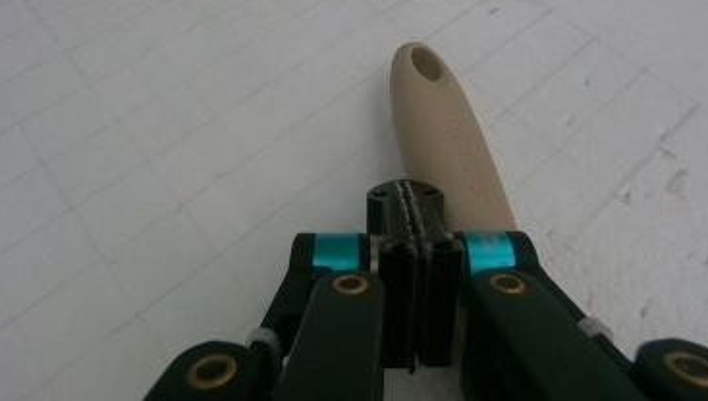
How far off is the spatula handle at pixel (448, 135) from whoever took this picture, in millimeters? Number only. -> 93
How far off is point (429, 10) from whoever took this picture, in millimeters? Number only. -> 151
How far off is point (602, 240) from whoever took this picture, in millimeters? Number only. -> 111
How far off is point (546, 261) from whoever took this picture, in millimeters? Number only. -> 108
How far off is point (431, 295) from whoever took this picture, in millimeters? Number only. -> 72
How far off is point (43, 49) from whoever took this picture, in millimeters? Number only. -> 145
